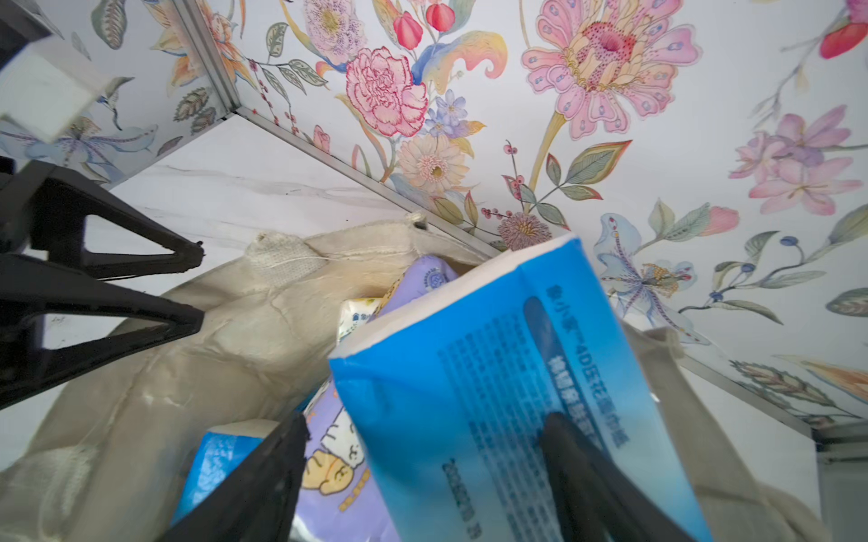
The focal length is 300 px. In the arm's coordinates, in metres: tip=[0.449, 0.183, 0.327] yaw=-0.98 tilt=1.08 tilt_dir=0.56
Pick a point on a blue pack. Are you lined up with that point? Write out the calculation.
Blue pack: at (469, 376)
Spot straight below the gripper: (426, 433)
Offset right in the picture ≈ 0.011 m
Offset up in the picture ≈ 0.012 m
Picture right, in the arm's axes = (cos(yaw), sin(yaw)) = (cos(-0.98), sin(-0.98)) = (0.557, -0.830)
Picture up, in the arm's axes = (-sin(yaw), cos(yaw)) = (0.830, 0.557)
Move = offset right · picture right + offset up · picture up = 0.011 · (0.557, -0.830) + 0.012 · (0.830, 0.557) = (0.016, -0.002) m
New position = tip + move = (0.449, 0.183) + (0.016, -0.002) = (0.465, 0.181) m
Distance to move = √(0.016² + (-0.002)²) = 0.016 m
Lined up (within 0.02 m)? 0.016 < 0.02, so yes
